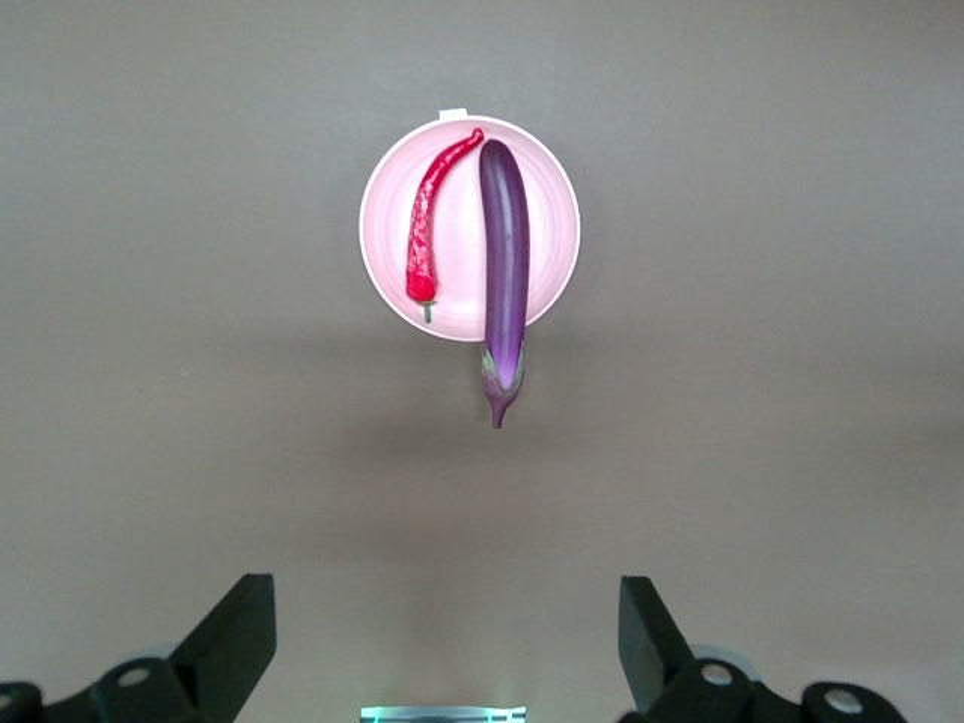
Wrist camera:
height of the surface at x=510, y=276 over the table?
Around 4.7 cm
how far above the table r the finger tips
Around 41.3 cm
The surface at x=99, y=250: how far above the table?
Around 0.0 cm
